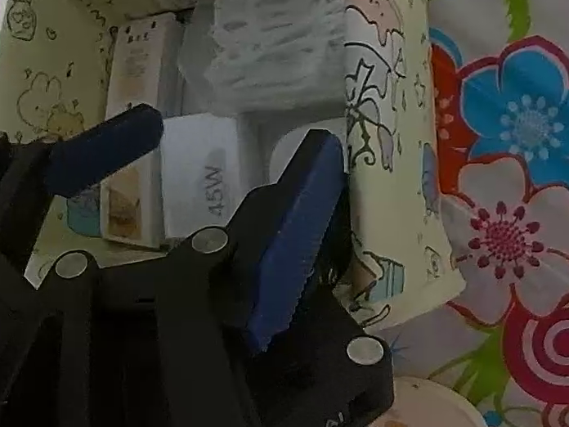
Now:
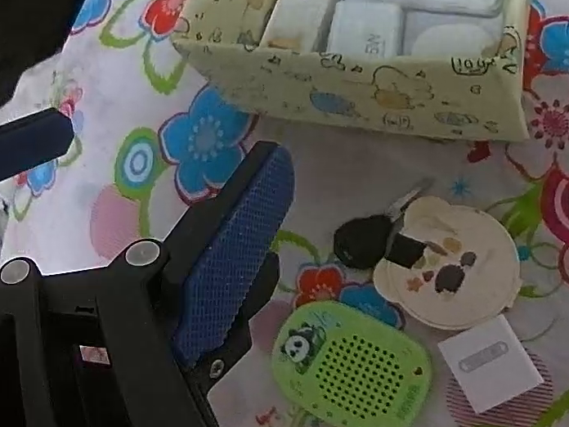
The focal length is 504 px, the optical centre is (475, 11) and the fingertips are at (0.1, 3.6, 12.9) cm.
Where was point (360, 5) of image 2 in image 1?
[189, 120]
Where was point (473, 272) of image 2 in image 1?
out of view
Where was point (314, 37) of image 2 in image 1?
[148, 186]
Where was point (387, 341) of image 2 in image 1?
out of view
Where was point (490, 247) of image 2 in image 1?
out of view
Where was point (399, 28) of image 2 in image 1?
[247, 144]
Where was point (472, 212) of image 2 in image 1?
[412, 385]
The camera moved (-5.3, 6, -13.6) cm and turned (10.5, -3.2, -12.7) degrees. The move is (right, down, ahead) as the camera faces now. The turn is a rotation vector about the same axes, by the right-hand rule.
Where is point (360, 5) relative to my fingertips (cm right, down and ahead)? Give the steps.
In image 1: (189, 120)
Lens distortion: too large to triangulate
Estimated depth ≈ 33.0 cm
Right of the camera ≈ -7.7 cm
Down from the camera ≈ -0.4 cm
From the fingertips = (right, down, depth) − fingertips = (-7.7, -0.4, 33.0) − (0.1, 3.6, 12.9) = (-7.8, -4.0, 20.1) cm
If I closed now, would that point be between the fingertips? no
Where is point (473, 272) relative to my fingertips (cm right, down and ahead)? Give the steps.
In image 1: out of view, so can't triangulate
Estimated depth ≈ 25.2 cm
Right of the camera ≈ -0.1 cm
Down from the camera ≈ 14.4 cm
From the fingertips = (right, down, depth) − fingertips = (-0.1, 14.4, 25.2) − (0.1, 3.6, 12.9) = (-0.2, 10.8, 12.3) cm
If I closed now, would that point be between the fingertips? no
